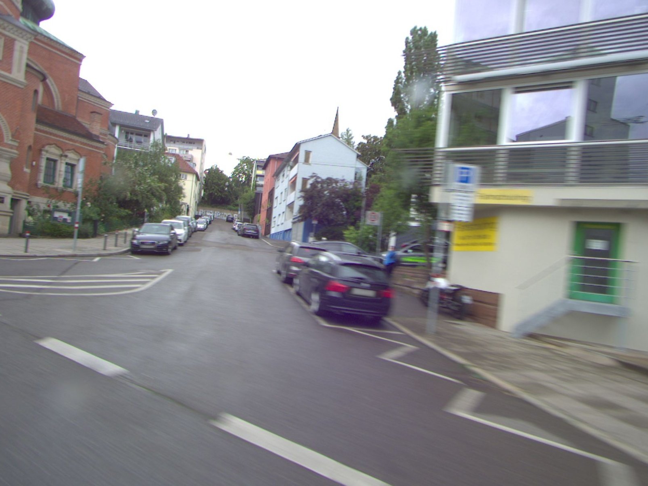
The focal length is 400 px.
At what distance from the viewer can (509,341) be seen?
880cm

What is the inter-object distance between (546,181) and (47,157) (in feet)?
92.2

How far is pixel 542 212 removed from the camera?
10.1m

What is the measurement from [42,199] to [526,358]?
1119 inches

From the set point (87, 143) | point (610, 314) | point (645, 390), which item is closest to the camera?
point (645, 390)

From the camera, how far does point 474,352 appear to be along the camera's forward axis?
24.7 ft

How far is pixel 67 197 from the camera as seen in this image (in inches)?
1044

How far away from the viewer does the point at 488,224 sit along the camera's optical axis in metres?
11.1

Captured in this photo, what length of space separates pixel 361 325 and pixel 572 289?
17.6 ft

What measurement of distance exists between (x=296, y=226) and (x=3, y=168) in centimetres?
2349

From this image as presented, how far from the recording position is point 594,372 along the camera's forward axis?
6.92 m

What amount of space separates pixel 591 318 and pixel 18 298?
1179 cm

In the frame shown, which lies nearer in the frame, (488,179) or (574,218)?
(574,218)

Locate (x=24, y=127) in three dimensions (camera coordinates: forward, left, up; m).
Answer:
(22.42, 17.06, 6.30)

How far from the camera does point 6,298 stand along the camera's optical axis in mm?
6609

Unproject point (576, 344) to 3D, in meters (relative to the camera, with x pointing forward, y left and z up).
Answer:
(8.79, -5.47, -2.11)

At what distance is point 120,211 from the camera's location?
26.2 m

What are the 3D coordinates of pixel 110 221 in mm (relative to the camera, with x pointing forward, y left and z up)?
(25743, 13969, 1365)

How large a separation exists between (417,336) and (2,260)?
1229cm

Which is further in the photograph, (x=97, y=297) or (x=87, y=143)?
(x=87, y=143)

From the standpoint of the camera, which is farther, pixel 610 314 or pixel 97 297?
pixel 610 314

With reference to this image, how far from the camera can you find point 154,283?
10364 millimetres

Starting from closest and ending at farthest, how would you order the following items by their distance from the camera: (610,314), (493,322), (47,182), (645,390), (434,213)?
1. (645,390)
2. (610,314)
3. (493,322)
4. (434,213)
5. (47,182)
